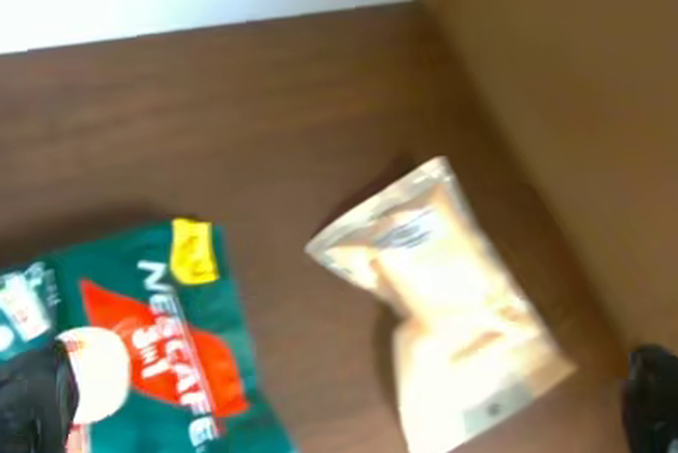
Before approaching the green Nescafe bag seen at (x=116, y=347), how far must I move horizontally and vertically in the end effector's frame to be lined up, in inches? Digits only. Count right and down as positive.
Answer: (-5.8, 6.9)
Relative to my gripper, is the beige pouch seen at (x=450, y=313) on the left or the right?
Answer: right
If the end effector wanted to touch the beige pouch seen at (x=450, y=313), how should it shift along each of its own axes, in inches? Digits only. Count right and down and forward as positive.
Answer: (3.3, 9.6, 12.2)
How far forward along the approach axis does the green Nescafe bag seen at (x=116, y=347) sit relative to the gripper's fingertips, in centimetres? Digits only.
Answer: 19.4
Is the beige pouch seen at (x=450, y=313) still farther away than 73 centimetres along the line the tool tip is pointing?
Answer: no
